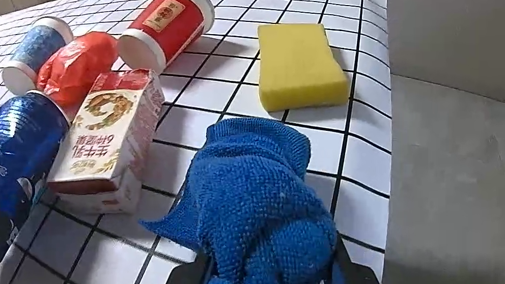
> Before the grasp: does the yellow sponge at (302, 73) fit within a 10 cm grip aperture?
yes
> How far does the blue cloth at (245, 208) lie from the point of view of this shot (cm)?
Around 10.0 cm.
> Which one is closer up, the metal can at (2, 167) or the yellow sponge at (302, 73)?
The metal can, it seems.
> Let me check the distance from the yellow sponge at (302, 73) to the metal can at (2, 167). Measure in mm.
Approximately 206 mm.
